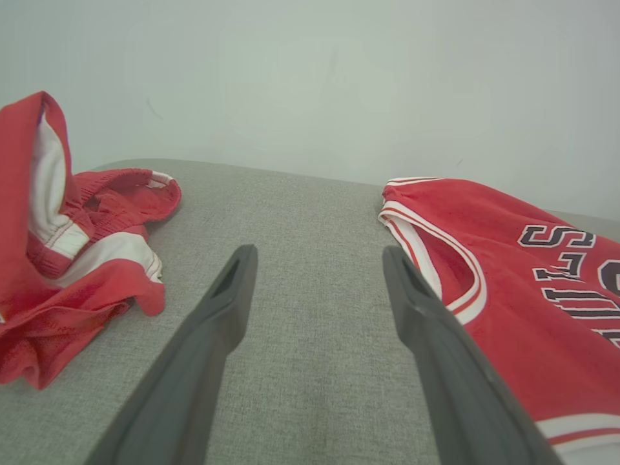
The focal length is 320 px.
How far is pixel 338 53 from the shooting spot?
516mm

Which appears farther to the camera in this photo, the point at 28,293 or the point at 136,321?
the point at 136,321

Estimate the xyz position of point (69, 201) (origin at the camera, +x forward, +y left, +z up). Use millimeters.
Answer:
(191, 151, 19)

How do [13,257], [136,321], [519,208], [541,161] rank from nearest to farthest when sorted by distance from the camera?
[13,257]
[136,321]
[519,208]
[541,161]

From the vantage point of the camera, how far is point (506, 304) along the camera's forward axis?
0.232 meters

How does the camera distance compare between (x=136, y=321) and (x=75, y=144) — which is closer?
(x=136, y=321)

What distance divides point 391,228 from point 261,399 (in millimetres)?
208

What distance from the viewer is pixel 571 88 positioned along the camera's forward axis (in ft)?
1.708

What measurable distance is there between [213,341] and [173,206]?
10.23 inches

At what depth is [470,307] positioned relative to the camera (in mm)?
226

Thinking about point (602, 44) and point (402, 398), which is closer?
point (402, 398)

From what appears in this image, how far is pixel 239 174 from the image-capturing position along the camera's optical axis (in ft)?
1.359

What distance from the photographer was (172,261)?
0.816 ft

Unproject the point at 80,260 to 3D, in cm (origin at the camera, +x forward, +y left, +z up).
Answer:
(19.9, 15.1, -1.8)

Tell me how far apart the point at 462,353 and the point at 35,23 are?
2.511 ft

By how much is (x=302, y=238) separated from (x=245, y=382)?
142 mm

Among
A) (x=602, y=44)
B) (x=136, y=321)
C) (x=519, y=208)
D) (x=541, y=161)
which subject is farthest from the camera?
(x=541, y=161)

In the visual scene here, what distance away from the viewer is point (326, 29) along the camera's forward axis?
0.500 metres

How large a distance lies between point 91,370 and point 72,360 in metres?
0.015

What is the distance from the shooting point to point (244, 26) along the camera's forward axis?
1.648 ft

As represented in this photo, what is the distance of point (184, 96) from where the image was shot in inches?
22.01

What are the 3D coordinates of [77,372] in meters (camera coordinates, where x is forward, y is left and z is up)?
(0.169, 0.134, -0.081)

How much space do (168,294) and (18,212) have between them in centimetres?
9.9
